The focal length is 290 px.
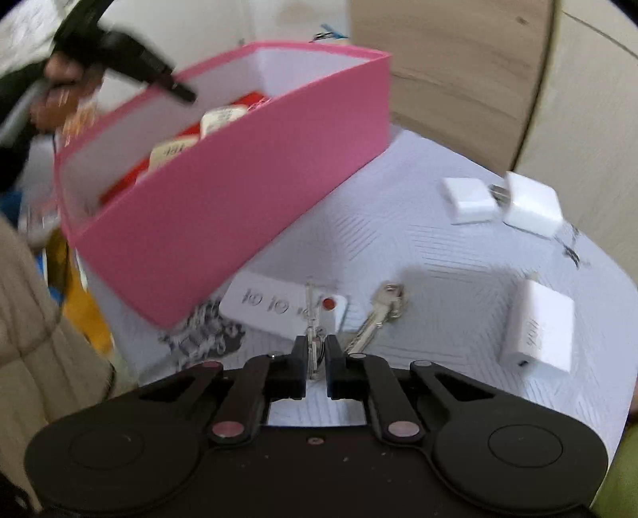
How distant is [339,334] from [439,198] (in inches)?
6.41

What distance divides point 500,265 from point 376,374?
7.47 inches

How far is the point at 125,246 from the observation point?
0.145 m

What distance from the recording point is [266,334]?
0.198 metres

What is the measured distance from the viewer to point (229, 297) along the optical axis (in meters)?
0.217

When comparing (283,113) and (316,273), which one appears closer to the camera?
(283,113)

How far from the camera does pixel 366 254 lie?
0.751 feet

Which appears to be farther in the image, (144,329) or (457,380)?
(144,329)

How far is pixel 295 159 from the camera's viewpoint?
0.677ft

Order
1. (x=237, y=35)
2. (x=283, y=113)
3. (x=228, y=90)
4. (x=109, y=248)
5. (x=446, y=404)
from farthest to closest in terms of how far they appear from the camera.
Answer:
(x=237, y=35) > (x=228, y=90) > (x=283, y=113) > (x=109, y=248) > (x=446, y=404)

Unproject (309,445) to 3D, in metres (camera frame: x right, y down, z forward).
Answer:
(-0.001, 0.034, 0.053)

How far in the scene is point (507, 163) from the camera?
50.0 cm

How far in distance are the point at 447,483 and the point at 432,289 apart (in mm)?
180

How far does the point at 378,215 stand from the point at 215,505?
24.3 centimetres

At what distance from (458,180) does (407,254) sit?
0.310 ft

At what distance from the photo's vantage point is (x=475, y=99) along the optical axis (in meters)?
0.459

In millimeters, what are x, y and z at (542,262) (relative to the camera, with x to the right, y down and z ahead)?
(203, -13, 206)

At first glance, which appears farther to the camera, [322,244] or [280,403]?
[322,244]

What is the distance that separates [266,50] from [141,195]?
0.971 feet

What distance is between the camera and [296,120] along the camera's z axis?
184 millimetres

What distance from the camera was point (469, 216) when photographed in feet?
0.737

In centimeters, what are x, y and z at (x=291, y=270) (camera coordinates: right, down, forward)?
(-1.8, -0.5, 22.7)

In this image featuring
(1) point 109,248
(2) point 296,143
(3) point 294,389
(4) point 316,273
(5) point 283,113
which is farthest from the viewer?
(4) point 316,273
